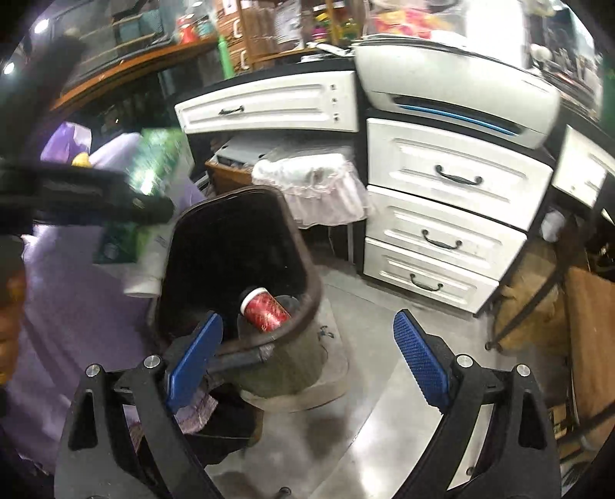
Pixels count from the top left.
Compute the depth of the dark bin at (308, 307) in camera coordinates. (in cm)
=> Close to 22.3 cm.
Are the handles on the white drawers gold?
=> No, the drawer handles are dark.
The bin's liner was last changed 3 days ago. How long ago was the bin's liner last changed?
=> It was last changed 3 days ago.
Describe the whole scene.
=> A gripper with blue pads reaches into a cluttered room with a shiny grey floor. An open bin with a red and white item inside stands near purple fabric, and another dark gripper on the left is near a green and white carton. White drawers with dark handles line the back beneath a crowded counter.
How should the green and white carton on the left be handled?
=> Grip it gently to avoid crushing it.
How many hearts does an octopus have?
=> An octopus has three hearts.
